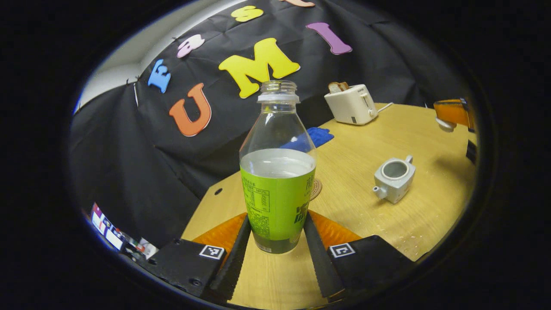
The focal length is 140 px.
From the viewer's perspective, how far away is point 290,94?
3.66 inches

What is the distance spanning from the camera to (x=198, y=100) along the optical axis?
59.1 cm

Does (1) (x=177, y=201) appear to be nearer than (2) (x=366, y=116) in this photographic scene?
No

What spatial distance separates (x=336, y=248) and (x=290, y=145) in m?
0.089

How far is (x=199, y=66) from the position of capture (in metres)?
0.513

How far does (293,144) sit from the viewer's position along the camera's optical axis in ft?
0.307

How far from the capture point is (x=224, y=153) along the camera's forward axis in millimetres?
703

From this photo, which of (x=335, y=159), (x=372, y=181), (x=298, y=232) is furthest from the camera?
(x=335, y=159)

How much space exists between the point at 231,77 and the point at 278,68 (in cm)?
23.5

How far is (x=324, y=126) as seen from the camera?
63.4 centimetres

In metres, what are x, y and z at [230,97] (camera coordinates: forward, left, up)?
(0.588, 0.219, 0.331)

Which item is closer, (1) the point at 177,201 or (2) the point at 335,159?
(2) the point at 335,159

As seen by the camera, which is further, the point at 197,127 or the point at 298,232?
the point at 197,127

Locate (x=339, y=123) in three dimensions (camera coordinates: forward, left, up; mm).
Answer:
(578, -305, 180)

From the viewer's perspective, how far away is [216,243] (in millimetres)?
79

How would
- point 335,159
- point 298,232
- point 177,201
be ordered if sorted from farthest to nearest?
1. point 177,201
2. point 335,159
3. point 298,232

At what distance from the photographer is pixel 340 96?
1.336ft

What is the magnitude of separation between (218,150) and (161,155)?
44.2 cm

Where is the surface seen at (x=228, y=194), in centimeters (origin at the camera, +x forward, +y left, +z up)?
(51.5, 19.2, -17.5)

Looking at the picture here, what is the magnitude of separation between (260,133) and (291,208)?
68 millimetres

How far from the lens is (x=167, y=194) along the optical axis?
0.610 m

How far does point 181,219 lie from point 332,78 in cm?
124.5

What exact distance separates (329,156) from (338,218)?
9.53 inches
